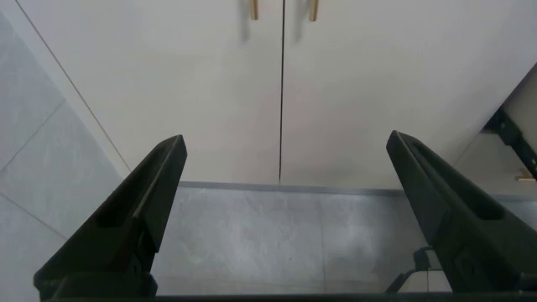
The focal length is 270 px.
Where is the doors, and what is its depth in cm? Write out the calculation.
Position in the image: (352, 92)
Edges: (284, 94), (508, 94)
Size in the image = 508 − 284 = 224 px
Actual size ≈ 41.6 cm
Distance from the camera = focal length × actual size / size in the image = 270 × 41.6 / 224 = 50.1 cm
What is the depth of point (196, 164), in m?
0.708
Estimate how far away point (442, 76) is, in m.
0.475
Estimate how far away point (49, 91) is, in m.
0.513
